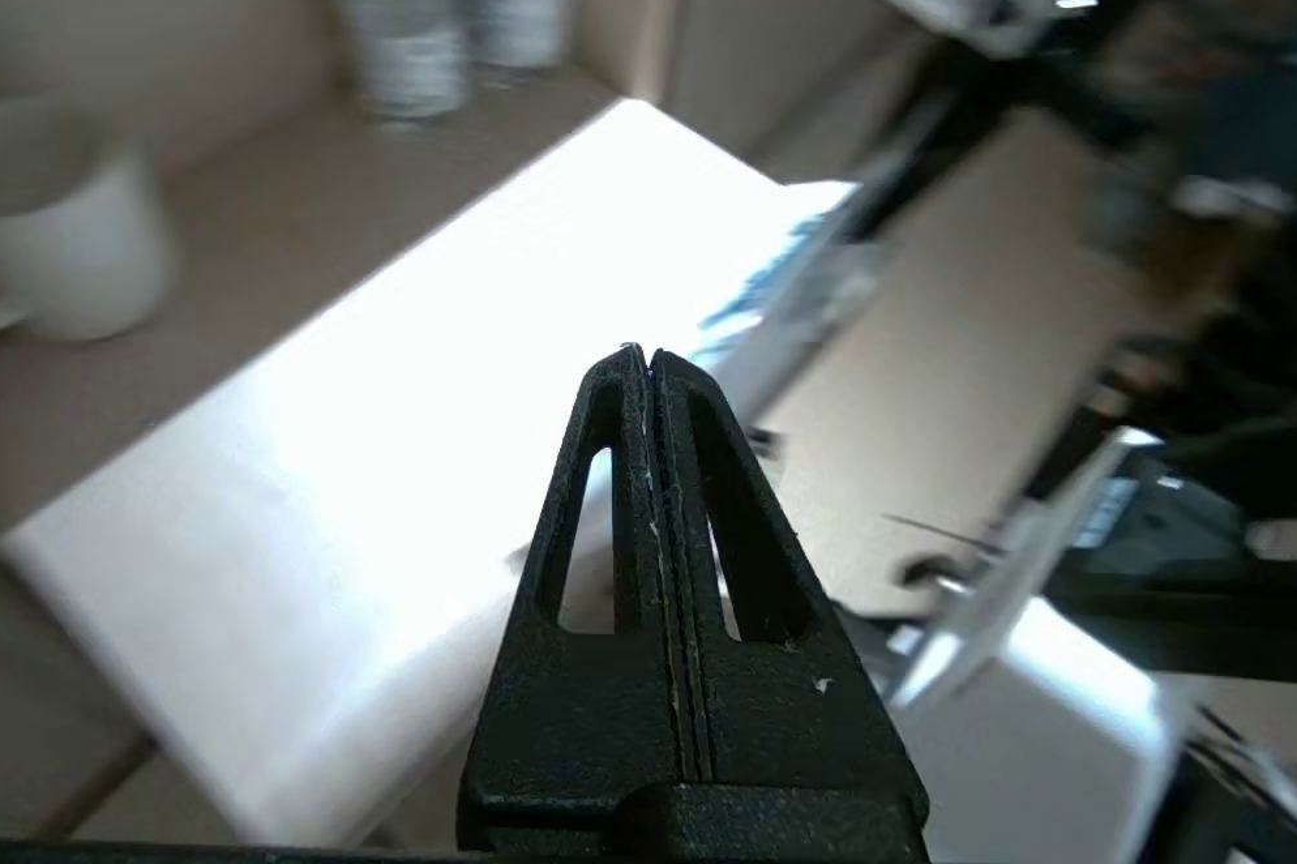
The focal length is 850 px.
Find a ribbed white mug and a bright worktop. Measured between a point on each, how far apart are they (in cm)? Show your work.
Ribbed white mug: at (42, 246), depth ≈ 41.1 cm
Bright worktop: at (286, 484), depth ≈ 42.2 cm
Gap across the image ≈ 16.6 cm
Depth gap = 42.2 - 41.1 = 1.1 cm
Straight-line distance = √(gap across the image² + depth gap²) = √(16.6² + 1.1²) = 16.6 cm
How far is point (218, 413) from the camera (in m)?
0.439
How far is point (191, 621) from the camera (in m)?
0.384
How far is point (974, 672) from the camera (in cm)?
34.6
